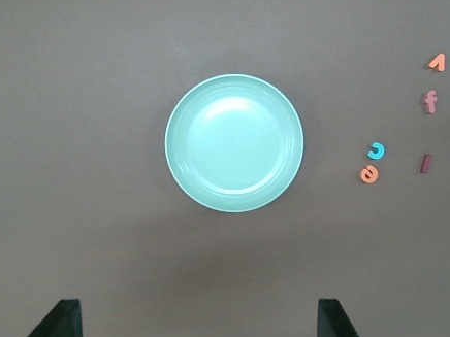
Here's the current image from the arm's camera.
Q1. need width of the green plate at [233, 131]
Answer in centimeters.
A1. 19.6 cm

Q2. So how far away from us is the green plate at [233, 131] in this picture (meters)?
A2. 0.588 m

